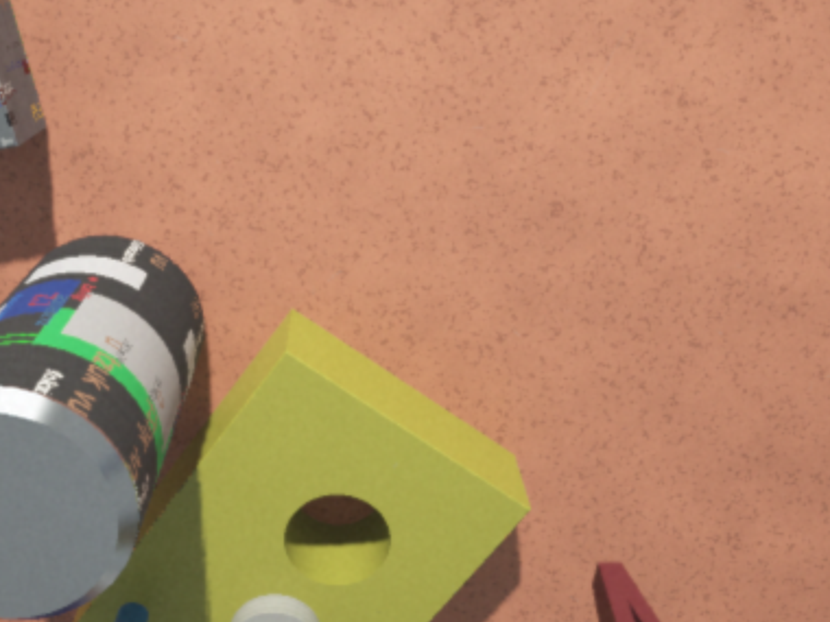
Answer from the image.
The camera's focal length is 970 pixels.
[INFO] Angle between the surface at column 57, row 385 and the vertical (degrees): 0
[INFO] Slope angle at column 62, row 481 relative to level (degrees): 0
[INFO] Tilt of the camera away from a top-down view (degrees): 23
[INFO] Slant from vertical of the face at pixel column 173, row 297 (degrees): 0
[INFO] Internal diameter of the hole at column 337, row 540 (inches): 1.5
